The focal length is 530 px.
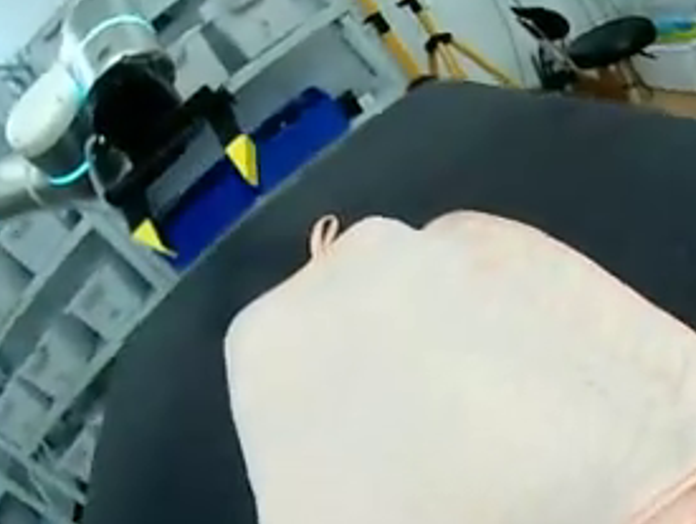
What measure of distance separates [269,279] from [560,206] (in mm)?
362

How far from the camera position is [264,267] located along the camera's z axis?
2.211 feet

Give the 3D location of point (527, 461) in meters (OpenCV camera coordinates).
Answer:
(0.068, 0.075, 0.184)

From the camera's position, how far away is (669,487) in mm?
137

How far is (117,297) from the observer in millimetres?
1799

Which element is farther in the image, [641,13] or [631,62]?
[641,13]

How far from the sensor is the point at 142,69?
1.473ft

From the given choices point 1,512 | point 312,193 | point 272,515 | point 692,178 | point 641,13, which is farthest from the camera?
point 641,13

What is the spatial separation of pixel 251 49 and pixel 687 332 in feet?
6.269

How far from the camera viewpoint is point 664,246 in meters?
0.265

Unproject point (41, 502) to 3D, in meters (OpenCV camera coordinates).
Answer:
(-1.281, 0.853, 1.738)

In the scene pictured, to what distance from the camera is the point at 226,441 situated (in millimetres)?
420

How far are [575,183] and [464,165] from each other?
16.2cm

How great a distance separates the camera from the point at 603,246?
0.298m

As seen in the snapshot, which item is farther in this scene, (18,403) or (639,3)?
(639,3)

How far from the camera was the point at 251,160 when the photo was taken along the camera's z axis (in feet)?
1.487

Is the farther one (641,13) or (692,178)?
(641,13)

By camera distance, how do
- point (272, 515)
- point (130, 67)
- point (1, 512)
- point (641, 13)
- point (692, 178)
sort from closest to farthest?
point (272, 515) < point (692, 178) < point (130, 67) < point (1, 512) < point (641, 13)

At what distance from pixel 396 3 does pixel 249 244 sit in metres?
1.548

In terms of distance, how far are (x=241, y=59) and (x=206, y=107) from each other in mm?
1534

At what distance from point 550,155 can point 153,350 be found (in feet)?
2.076

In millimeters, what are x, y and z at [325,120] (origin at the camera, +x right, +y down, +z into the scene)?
(-86, -477, 1750)

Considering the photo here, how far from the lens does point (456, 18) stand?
2.065 m
